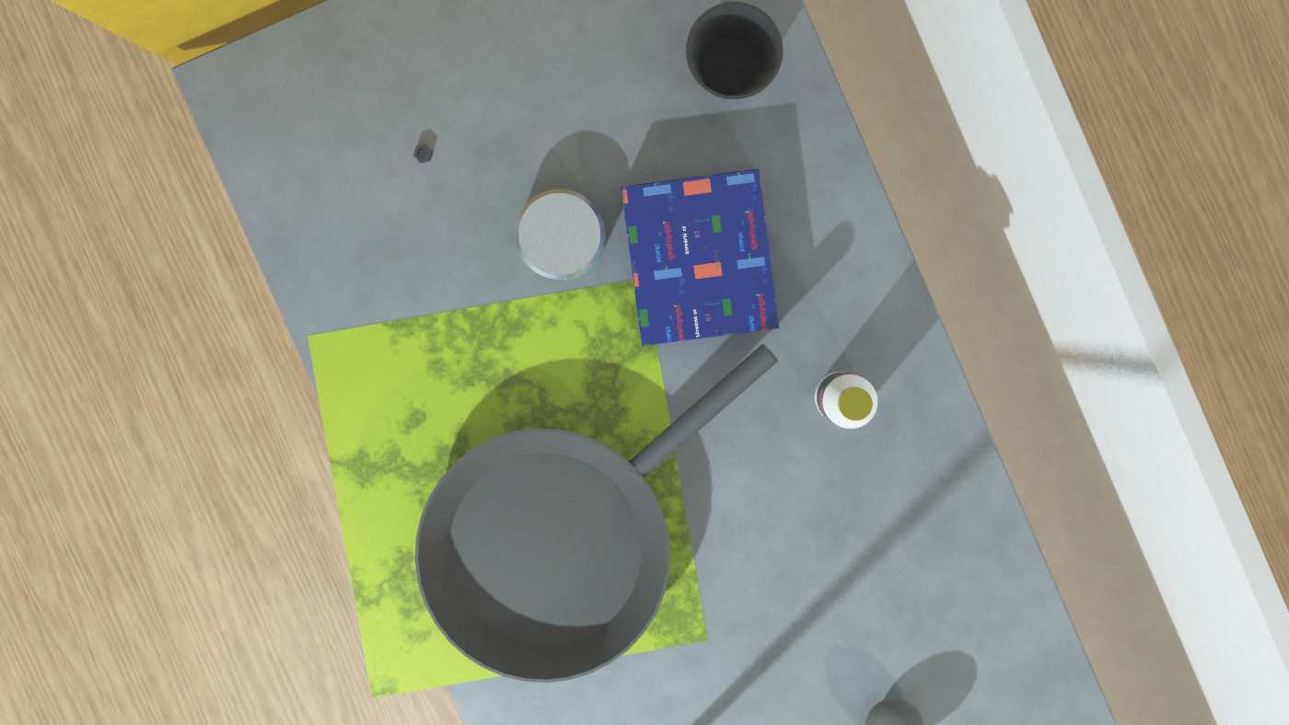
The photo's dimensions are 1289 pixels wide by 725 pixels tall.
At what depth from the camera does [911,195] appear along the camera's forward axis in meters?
2.100

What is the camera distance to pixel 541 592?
5.359ft

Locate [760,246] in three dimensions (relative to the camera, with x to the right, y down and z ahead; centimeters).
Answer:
(10.9, -10.9, 158.9)

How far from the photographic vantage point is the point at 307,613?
8.163ft

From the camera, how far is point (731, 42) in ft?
5.301

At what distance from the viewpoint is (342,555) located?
248.5cm

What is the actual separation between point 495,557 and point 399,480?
119 mm

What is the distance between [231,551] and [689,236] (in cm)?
117.4

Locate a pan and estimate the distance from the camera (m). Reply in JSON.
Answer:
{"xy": [554, 544], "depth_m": 1.632}

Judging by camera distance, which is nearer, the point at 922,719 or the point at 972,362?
the point at 922,719

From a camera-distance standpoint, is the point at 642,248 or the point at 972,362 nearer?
the point at 642,248

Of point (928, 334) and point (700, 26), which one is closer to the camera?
point (700, 26)

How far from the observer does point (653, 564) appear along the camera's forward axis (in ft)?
5.289

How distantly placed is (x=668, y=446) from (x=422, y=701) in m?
1.062

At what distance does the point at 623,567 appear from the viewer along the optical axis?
163.2 cm

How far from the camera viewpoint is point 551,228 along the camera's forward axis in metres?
1.591

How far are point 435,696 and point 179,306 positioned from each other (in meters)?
0.681

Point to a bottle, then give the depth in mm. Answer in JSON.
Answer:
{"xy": [846, 399], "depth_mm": 1509}

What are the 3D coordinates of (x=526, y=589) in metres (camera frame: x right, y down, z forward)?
(-0.114, 0.219, 1.633)
